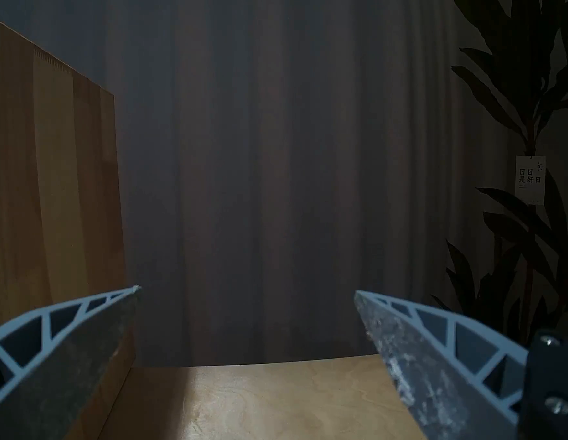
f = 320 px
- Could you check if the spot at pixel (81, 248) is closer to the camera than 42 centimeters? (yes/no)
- Yes
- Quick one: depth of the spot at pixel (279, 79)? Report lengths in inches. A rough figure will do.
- ~36 inches
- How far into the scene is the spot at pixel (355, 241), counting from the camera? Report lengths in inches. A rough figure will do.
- ~39 inches
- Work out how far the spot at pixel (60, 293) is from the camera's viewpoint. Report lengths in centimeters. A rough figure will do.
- ~25 centimeters
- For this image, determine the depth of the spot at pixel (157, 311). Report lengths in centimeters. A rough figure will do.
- ~95 centimeters
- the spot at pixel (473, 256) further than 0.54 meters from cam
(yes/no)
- Yes
